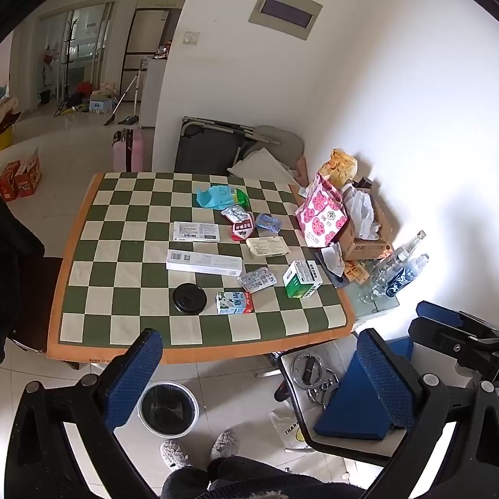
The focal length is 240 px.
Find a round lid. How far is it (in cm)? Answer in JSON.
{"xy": [190, 298], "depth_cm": 57.2}
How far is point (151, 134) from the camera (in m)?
2.296
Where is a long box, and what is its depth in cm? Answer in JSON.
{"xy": [203, 262], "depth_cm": 62.7}
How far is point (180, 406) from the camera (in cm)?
89.4
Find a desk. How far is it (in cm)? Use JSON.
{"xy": [76, 276], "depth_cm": 49.3}
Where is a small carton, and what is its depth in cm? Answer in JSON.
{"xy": [235, 302], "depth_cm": 58.4}
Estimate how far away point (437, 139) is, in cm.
60.0
